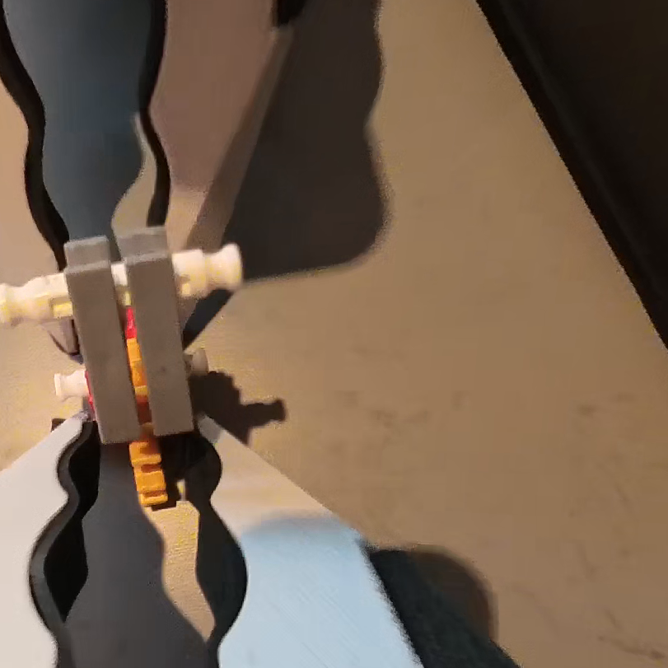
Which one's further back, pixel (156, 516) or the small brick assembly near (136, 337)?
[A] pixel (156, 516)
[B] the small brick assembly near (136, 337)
A
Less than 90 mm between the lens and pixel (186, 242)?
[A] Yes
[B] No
B
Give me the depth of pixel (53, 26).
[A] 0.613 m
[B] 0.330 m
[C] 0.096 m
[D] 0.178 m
D
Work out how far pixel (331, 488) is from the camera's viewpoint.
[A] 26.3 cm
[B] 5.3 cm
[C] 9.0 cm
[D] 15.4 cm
D
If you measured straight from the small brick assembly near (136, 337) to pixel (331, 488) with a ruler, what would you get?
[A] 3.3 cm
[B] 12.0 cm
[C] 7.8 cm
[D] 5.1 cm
C
